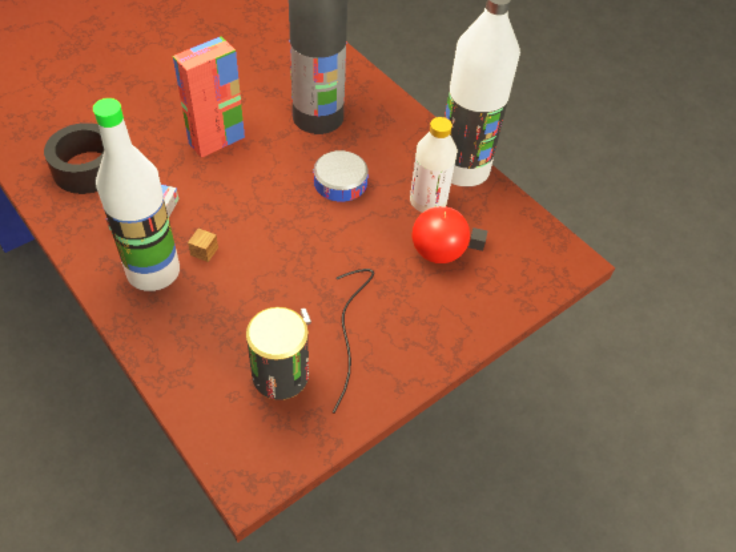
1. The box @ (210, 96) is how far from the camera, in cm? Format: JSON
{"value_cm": 115.8}
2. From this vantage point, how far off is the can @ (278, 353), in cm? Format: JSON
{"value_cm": 89.5}
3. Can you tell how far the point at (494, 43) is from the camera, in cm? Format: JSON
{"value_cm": 102.6}
